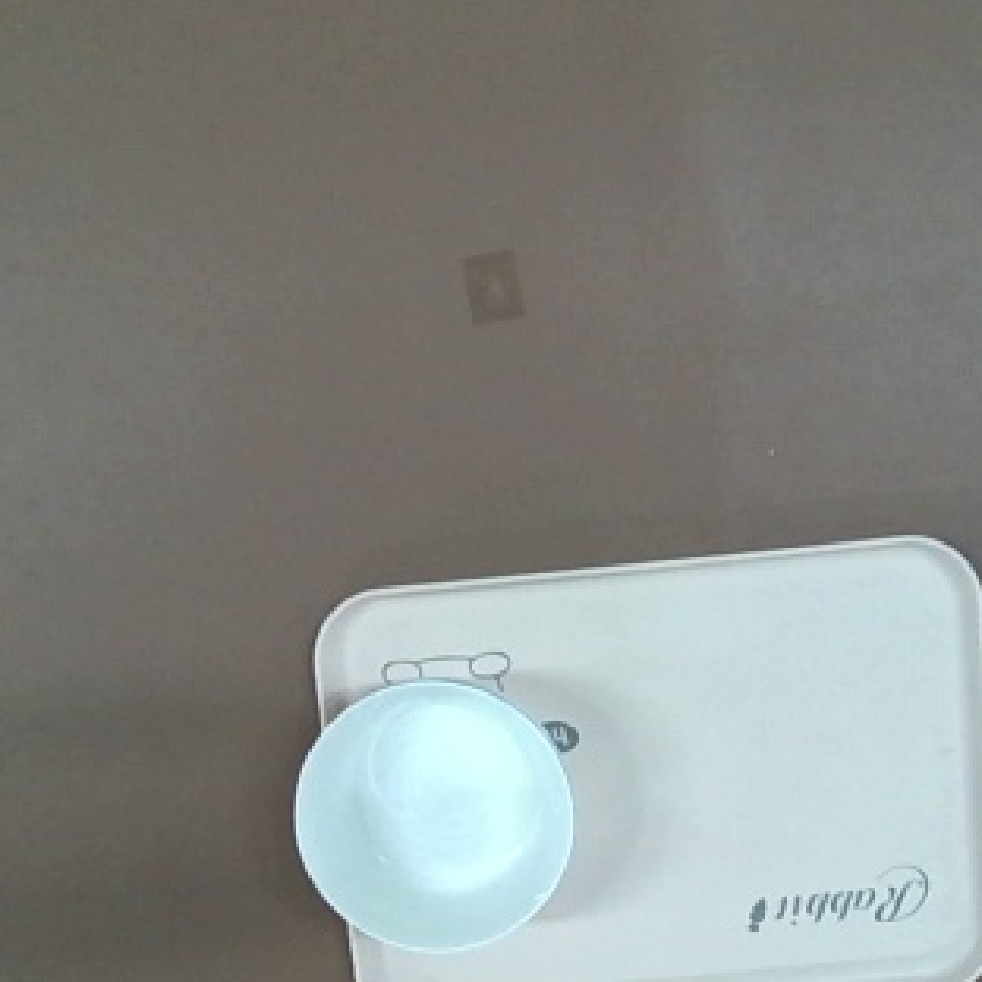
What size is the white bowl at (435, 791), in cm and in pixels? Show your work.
Real size ≈ 11.8 cm
Edge pixels: (297, 815), (571, 815)
Apparent size = 571 - 297 = 274 px
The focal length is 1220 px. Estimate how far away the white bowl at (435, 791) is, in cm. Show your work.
Depth = focal length * real size / apparent size = 1220 * 11.8 / 274 = 52.5 cm
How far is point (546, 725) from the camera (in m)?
0.569
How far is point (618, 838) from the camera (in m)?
0.576
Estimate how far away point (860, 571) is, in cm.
55.6
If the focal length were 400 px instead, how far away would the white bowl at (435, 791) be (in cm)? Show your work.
Depth = focal length * real size / apparent size = 400 * 11.8 / 274 = 17.2 cm
